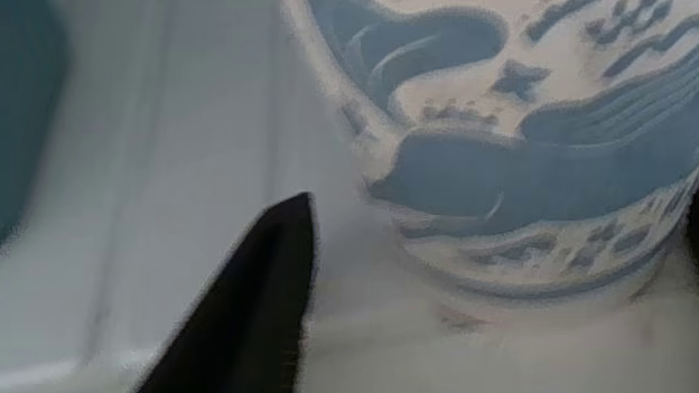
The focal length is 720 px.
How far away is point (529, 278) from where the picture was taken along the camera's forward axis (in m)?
0.100

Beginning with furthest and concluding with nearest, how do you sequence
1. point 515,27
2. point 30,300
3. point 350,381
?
point 30,300 > point 350,381 > point 515,27

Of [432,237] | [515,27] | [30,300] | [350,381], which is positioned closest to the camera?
[515,27]

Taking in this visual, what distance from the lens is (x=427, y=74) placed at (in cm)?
7.2

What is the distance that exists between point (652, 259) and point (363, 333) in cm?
4.9

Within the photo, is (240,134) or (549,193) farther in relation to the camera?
(240,134)

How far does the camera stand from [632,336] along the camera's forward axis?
0.112m

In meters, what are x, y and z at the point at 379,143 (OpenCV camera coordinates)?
(0.003, -0.006, 0.083)

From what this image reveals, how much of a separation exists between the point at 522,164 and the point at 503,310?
0.040 m

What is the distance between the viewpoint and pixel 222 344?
9.1 cm

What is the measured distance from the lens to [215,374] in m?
0.088

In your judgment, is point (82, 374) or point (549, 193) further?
point (82, 374)

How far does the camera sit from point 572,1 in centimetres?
6.3

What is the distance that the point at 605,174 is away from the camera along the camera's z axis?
8.2 centimetres

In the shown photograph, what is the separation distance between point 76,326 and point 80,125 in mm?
55

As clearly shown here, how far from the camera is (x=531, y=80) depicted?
0.070 metres

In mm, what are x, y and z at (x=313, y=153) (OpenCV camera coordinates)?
(-7, -9, 153)

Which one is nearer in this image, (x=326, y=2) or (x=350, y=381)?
(x=326, y=2)

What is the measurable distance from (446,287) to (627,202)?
0.120 ft

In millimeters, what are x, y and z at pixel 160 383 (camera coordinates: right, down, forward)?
(-21, 21, 83)

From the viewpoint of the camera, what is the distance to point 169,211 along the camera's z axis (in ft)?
0.490

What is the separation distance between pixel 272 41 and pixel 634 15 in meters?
0.126
